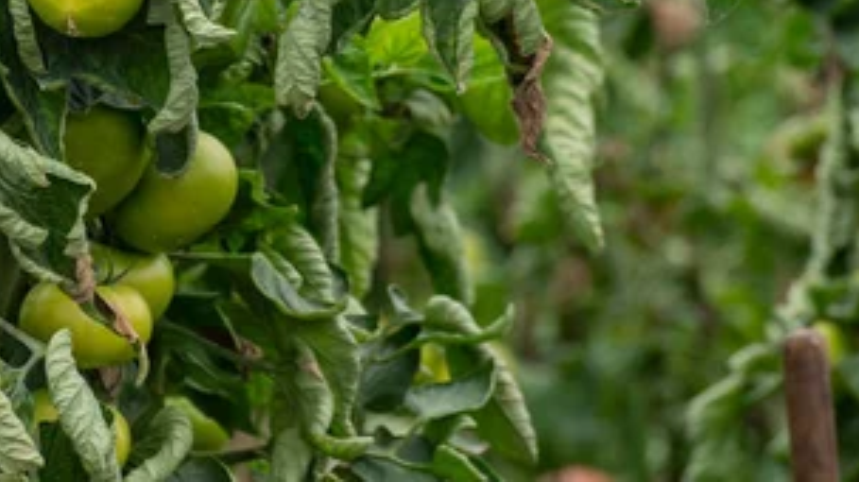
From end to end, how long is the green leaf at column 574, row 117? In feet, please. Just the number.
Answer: 0.5
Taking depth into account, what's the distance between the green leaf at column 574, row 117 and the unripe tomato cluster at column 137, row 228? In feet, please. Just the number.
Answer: 1.3
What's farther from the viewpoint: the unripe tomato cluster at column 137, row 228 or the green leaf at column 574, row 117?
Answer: green leaf
